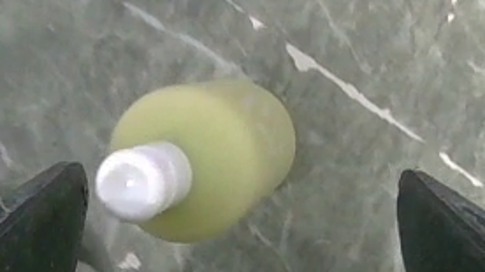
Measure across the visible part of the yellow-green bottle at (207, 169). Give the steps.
True span ≈ 7.5 cm
Opposite edges: (138, 100), (249, 210)
Apparent span = √((249 - 138)² + (210 - 100)²) = 156 px
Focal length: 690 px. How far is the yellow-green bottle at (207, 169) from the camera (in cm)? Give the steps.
Distance from the camera = focal length × true span / apparent span = 690 × 7.5 / 156 = 33.2 cm
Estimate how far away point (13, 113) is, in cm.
48.3
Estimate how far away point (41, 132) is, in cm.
47.8
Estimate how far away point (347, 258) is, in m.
0.426
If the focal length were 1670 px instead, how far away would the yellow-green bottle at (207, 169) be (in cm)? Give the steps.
Distance from the camera = focal length × true span / apparent span = 1670 × 7.5 / 156 = 80.3 cm
